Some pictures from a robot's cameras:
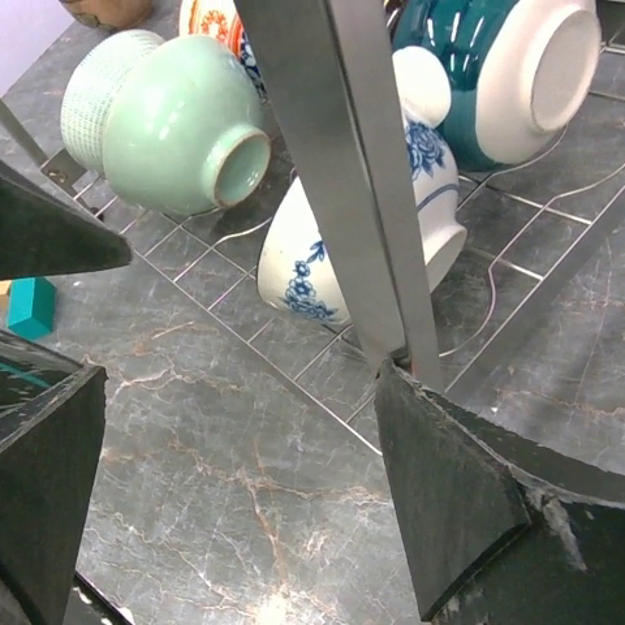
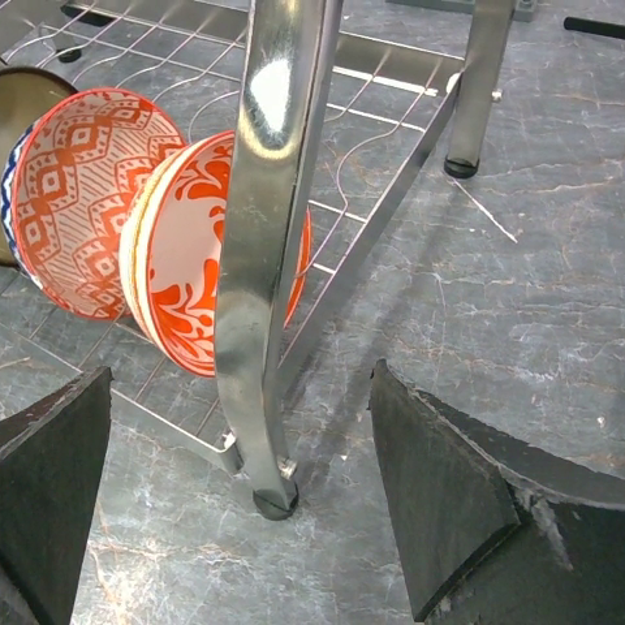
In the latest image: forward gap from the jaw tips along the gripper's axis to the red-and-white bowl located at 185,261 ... 85 millimeters.
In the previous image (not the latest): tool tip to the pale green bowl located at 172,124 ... 216 millimeters.
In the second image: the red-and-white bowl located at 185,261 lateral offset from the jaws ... Left: 24 millimeters.
